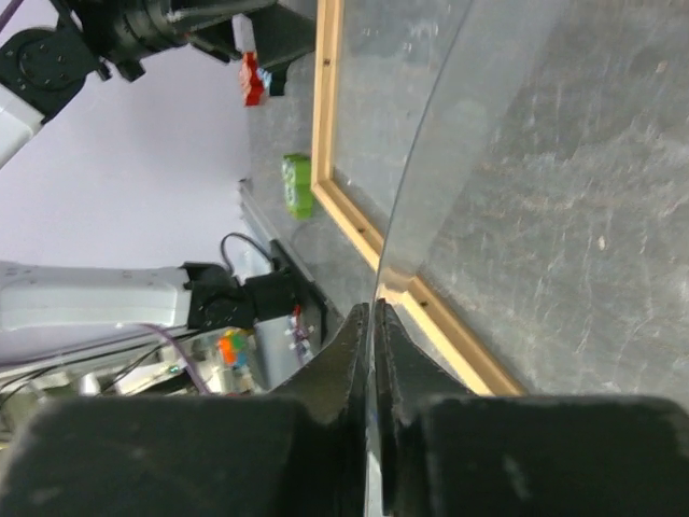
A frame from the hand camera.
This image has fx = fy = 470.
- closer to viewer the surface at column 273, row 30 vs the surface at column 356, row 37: The surface at column 356, row 37.
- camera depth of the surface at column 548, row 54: 20.9 cm.
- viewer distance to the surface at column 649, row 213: 17.9 cm.
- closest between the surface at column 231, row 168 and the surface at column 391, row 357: The surface at column 391, row 357.
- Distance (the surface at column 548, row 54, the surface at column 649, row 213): 8.7 cm.
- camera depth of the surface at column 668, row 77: 16.3 cm.
